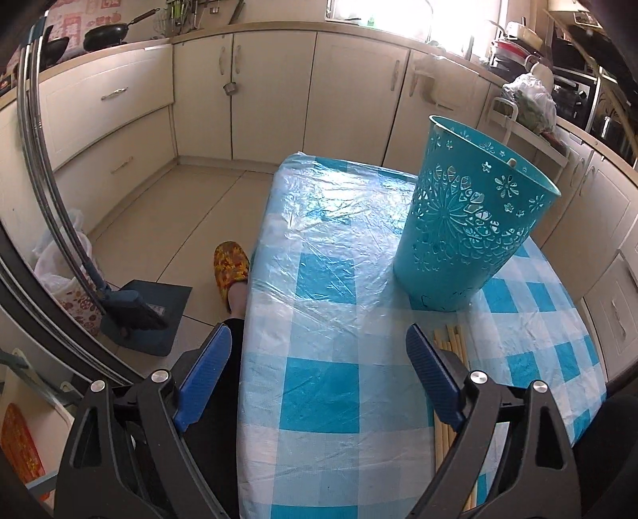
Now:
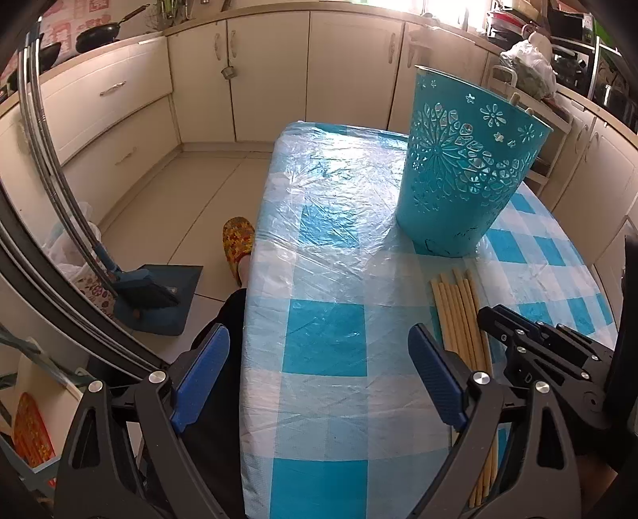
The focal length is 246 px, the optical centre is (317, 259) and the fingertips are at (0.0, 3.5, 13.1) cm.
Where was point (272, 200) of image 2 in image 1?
[269, 245]
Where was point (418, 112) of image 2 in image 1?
[429, 171]
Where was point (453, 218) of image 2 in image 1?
[452, 278]
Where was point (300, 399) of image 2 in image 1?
[296, 454]
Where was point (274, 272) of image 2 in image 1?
[271, 328]
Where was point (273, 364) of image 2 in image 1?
[270, 421]
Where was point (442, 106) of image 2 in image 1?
[455, 170]
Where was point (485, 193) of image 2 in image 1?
[486, 258]
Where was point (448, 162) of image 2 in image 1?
[454, 227]
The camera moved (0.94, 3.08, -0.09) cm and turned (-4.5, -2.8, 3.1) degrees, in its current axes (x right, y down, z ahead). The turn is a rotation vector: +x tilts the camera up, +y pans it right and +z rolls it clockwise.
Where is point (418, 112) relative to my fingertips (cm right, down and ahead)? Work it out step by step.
Match in image 1: (429, 171)
Lens distortion: too large to triangulate
Depth: about 15.6 cm
Right of the camera: about 8.0 cm
Down from the camera: about -11.6 cm
From the fingertips = (right, down, depth) - fingertips = (8.0, -11.6, 15.6) - (0.0, 3.5, 13.1) = (8.0, -15.1, 2.5) cm
Is that point where the fingertips would close? no
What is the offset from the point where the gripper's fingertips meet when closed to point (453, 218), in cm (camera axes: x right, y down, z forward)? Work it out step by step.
Match in image 1: (452, 278)
Lens distortion: too large to triangulate
Depth: about 18.3 cm
Right of the camera: about 11.5 cm
Down from the camera: about -3.5 cm
From the fingertips = (right, down, depth) - fingertips = (11.5, -3.5, 18.3) - (0.0, 3.5, 13.1) = (11.5, -7.0, 5.2) cm
Is that point where the fingertips would close? no
